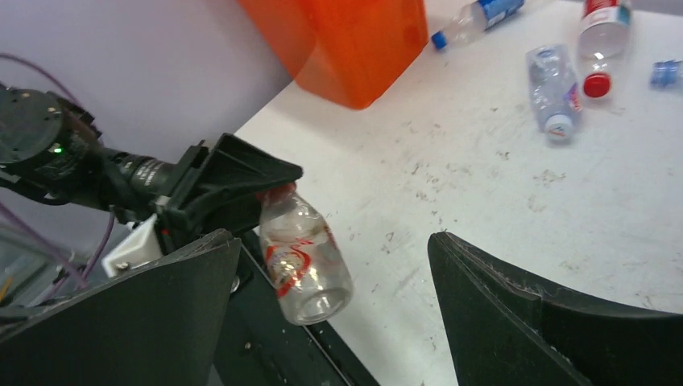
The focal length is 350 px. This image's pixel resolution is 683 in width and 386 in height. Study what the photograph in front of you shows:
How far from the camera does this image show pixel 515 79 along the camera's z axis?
0.58 m

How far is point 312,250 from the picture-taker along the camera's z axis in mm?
274

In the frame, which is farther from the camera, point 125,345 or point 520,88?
point 520,88

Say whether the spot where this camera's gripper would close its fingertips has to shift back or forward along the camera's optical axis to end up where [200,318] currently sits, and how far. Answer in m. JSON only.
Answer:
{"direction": "back", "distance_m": 0.039}

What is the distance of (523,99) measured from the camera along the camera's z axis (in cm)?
55.3

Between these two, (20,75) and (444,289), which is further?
(20,75)

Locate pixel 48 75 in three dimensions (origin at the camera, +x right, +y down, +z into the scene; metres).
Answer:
(-0.486, -0.197, 0.578)

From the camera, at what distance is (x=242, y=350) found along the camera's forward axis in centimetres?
49.8

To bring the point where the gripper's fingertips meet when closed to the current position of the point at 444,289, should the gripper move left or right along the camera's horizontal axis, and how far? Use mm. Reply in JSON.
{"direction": "right", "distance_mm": 42}

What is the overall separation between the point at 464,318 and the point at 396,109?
22.62 inches

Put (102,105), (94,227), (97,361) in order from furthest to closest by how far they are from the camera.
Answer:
(94,227) → (102,105) → (97,361)

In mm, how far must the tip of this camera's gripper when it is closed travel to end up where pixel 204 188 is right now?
172

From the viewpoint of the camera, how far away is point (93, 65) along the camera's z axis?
60.9cm

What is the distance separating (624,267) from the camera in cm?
38.3

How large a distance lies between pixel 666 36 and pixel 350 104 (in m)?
0.50

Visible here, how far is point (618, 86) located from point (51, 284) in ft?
3.64

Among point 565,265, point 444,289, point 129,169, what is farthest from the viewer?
point 565,265

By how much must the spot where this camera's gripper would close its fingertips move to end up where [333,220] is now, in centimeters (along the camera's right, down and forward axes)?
(-0.5, 2.7, 41.6)

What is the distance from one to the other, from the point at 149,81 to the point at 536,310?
77.0 cm

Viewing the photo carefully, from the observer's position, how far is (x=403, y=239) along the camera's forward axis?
50.1 cm

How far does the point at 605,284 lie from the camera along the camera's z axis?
0.38 m

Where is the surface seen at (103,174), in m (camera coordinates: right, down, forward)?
(-0.205, -0.015, 0.301)

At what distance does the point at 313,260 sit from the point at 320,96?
53.8 cm

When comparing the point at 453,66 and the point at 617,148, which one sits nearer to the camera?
the point at 617,148

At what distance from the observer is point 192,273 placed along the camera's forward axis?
10.3 cm

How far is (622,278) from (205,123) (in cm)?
78.1

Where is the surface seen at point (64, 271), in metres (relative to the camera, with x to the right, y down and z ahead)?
(-0.567, 0.163, 0.713)
